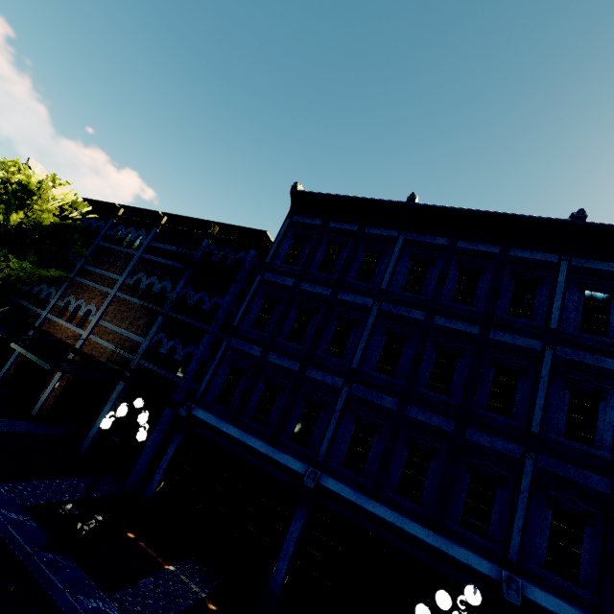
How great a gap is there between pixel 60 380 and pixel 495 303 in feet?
62.8

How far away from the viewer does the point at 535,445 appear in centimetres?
782

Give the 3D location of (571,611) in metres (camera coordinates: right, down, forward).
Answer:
(5.52, 6.36, 6.41)

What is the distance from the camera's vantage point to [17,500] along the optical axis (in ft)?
27.3

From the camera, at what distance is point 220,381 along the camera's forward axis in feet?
37.6

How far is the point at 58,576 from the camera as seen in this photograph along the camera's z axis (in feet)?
21.7

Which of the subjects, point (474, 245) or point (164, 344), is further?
point (164, 344)

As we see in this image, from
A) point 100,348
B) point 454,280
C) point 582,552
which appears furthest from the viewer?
point 100,348

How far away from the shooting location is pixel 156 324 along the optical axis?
47.7ft

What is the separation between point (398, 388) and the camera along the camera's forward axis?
9531 millimetres

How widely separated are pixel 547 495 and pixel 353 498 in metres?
4.72

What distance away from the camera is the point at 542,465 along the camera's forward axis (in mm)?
7672

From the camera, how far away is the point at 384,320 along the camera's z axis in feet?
34.7

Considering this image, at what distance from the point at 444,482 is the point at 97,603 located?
8.29 meters

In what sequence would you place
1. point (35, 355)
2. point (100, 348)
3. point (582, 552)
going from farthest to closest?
point (100, 348) → point (35, 355) → point (582, 552)

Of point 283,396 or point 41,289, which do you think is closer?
point 283,396

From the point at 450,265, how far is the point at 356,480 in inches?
294

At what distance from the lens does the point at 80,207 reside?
1608cm

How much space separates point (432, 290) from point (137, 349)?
13115mm

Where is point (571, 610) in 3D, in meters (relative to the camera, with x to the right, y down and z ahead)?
(5.53, 6.35, 6.42)

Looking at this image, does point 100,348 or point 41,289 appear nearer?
point 100,348

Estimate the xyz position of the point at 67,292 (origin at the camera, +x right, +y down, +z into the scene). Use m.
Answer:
(-13.86, -0.86, 17.78)

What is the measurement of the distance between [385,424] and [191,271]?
11.5m
